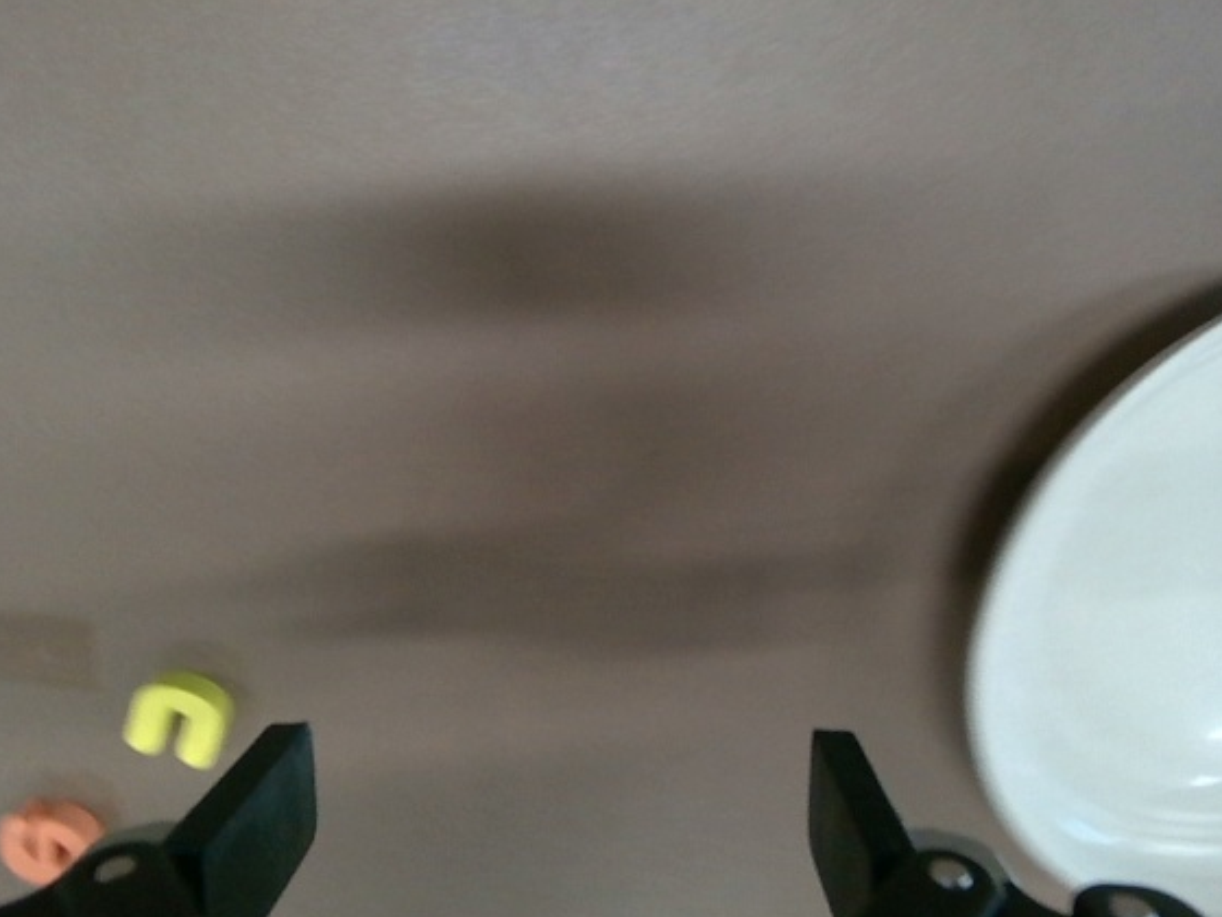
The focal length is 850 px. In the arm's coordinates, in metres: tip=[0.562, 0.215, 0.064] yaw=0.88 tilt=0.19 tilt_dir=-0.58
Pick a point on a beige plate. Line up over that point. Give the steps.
Beige plate: at (1175, 658)
Going straight down, the gripper lands at: (577, 583)
Offset right in the image ≈ 0.169 m
Offset up in the image ≈ -0.025 m
Image right, in the arm's axes = (cos(yaw), sin(yaw)) = (cos(0.88), sin(0.88)) = (0.637, 0.771)
Image up, in the arm's axes = (-sin(yaw), cos(yaw)) = (-0.771, 0.637)
Move = offset right * image right + offset up * image up = 0.169 * (0.637, 0.771) + (-0.025) * (-0.771, 0.637) = (0.127, 0.114) m
Target = tip + move = (0.562, 0.215) + (0.127, 0.114) = (0.689, 0.329) m
Length of the move = sqrt(0.127^2 + 0.114^2) = 0.171 m
Lined up already (within 0.02 m)? 0.171 >= 0.02, so no
